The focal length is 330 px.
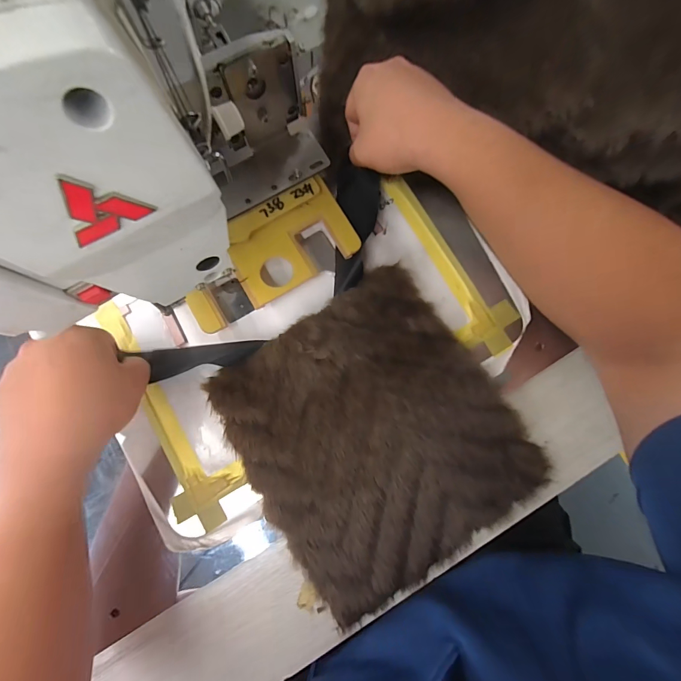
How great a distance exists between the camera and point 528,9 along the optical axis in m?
0.285

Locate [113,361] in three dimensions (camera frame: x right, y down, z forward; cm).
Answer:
(-18.6, 1.7, 27.2)

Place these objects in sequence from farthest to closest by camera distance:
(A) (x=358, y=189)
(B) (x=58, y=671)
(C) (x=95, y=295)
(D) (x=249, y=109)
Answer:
(A) (x=358, y=189) > (D) (x=249, y=109) > (B) (x=58, y=671) > (C) (x=95, y=295)

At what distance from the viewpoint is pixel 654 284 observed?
0.233 m

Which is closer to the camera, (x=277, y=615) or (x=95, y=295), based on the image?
(x=95, y=295)

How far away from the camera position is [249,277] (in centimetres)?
33.4

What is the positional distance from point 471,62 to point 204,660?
2.048ft

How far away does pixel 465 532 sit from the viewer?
1.064 ft

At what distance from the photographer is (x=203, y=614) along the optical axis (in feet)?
1.041

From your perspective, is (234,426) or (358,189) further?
(358,189)

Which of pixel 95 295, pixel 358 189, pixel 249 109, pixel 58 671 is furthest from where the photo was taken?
pixel 358 189

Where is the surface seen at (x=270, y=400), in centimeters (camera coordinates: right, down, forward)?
(-6.7, 5.8, 32.1)

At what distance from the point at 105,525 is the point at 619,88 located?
598 mm

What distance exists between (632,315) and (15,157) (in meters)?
0.350

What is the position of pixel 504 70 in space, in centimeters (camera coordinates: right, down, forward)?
(14.9, -24.4, 30.1)

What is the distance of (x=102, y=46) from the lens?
10.6 cm

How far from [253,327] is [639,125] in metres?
0.388

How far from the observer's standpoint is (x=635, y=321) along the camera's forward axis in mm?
239

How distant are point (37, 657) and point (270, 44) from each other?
0.475 meters

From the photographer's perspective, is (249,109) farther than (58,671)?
Yes

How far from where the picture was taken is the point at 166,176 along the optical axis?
151mm

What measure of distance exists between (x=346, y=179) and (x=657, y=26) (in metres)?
0.269

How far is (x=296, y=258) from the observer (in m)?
0.339
